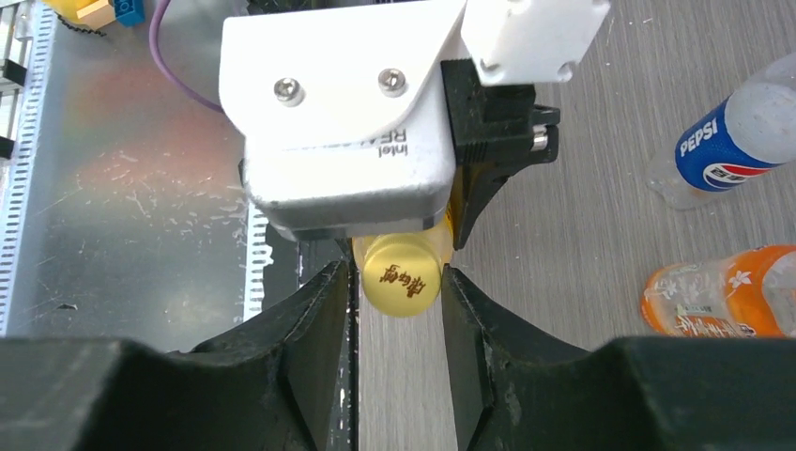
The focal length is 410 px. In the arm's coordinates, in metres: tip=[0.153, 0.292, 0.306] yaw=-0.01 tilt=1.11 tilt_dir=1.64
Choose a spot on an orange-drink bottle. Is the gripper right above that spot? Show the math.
Orange-drink bottle: pixel (713, 297)
Going straight down, the gripper lands at: (391, 272)
Gap right in the picture ~ 0.193 m
Gap up in the picture ~ -0.002 m
Picture right, in the arm's axes = (cos(yaw), sin(yaw)) = (cos(-0.01), sin(-0.01)) = (1.000, -0.010)
Picture up, in the arm's axes = (-sin(yaw), cos(yaw)) = (0.010, 1.000)
Move = gap right * picture right + gap up * picture up = 0.193 * (1.000, -0.010) + (-0.002) * (0.010, 1.000) = (0.193, -0.004) m
Goal = tip + move = (0.153, 0.292) + (0.193, -0.004) = (0.346, 0.288) m
Length of the move = sqrt(0.193**2 + (-0.004)**2) = 0.193 m
Lined up (within 0.02 m)? 0.193 >= 0.02, so no
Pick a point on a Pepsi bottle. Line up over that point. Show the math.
Pepsi bottle: pixel (732, 151)
Going straight down, the gripper lands at: (391, 272)
Gap right in the picture ~ 0.219 m
Gap up in the picture ~ 0.100 m
Picture right, in the arm's axes = (cos(yaw), sin(yaw)) = (cos(-0.01), sin(-0.01)) = (1.000, -0.010)
Picture up, in the arm's axes = (-sin(yaw), cos(yaw)) = (0.010, 1.000)
Move = gap right * picture right + gap up * picture up = 0.219 * (1.000, -0.010) + 0.100 * (0.010, 1.000) = (0.220, 0.098) m
Goal = tip + move = (0.153, 0.292) + (0.220, 0.098) = (0.373, 0.390) m
Length of the move = sqrt(0.220**2 + 0.098**2) = 0.241 m
Lined up already (within 0.02 m)? 0.241 >= 0.02, so no
